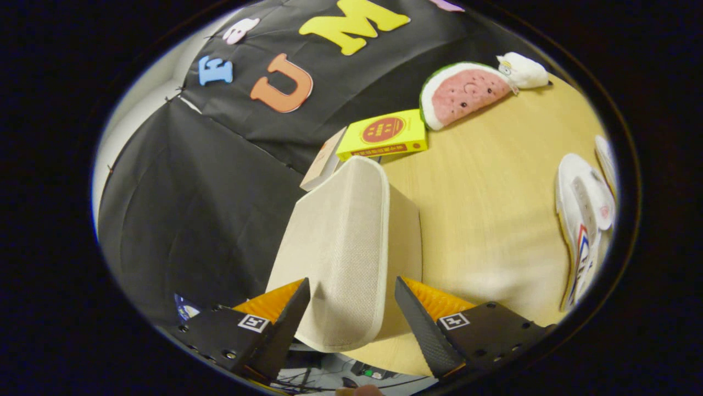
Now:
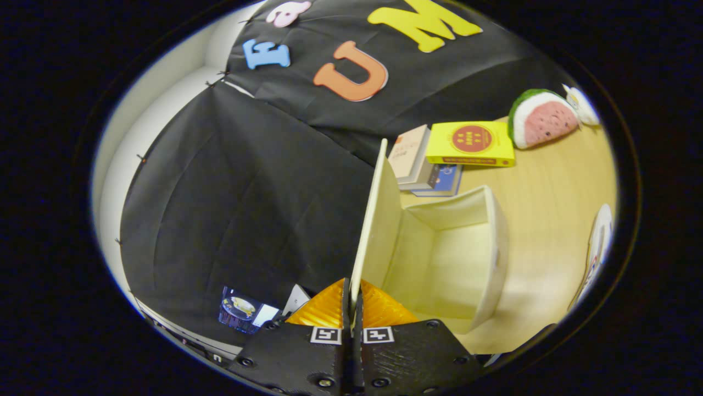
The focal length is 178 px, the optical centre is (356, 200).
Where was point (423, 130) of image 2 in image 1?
[342, 132]
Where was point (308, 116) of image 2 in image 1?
[246, 131]
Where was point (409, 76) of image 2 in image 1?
[332, 81]
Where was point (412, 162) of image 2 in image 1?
[325, 163]
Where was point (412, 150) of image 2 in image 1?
[328, 152]
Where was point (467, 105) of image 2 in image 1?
[391, 102]
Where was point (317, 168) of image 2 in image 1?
[252, 180]
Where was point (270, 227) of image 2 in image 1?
[212, 239]
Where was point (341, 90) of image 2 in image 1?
[273, 102]
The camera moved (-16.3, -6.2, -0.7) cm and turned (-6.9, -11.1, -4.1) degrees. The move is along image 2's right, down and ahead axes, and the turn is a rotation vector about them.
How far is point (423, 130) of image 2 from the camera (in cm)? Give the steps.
Match in image 1: (342, 132)
Lens distortion: too large to triangulate
Depth by eye ≈ 57.7 cm
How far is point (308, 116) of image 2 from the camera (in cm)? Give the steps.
Match in image 1: (246, 131)
Lens distortion: too large to triangulate
Depth by eye ≈ 84.9 cm
